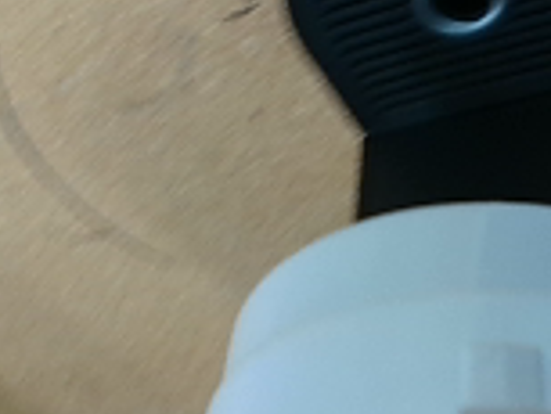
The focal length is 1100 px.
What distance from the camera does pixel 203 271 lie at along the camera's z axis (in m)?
0.571

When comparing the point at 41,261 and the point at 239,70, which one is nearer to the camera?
the point at 239,70

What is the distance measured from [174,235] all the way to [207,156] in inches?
2.71

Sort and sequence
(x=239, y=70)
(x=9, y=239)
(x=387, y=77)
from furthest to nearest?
(x=9, y=239) > (x=239, y=70) > (x=387, y=77)

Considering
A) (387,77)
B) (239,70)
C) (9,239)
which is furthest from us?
(9,239)

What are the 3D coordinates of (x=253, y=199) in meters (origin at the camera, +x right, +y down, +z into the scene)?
(-0.010, -0.003, 0.514)

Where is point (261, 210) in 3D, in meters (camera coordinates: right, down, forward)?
(-0.007, 0.002, 0.521)

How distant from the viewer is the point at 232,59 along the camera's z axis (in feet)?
1.441

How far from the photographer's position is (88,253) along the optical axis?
1.863ft

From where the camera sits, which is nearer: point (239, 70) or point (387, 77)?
point (387, 77)

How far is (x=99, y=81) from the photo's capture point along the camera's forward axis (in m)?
0.459

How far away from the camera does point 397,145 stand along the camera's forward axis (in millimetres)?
407

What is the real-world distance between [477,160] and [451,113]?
0.087ft

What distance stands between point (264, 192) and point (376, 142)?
0.106 metres

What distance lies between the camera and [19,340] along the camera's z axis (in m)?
0.652

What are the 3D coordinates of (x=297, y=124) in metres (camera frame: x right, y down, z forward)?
(0.009, -0.035, 0.466)

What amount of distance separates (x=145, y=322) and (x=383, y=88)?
272mm

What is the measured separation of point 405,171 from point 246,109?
0.303 feet

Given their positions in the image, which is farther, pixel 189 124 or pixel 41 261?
pixel 41 261

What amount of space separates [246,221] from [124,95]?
0.096m

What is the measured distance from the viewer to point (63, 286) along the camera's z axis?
59.8cm

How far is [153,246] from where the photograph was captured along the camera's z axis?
0.557 metres

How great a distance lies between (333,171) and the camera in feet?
1.607
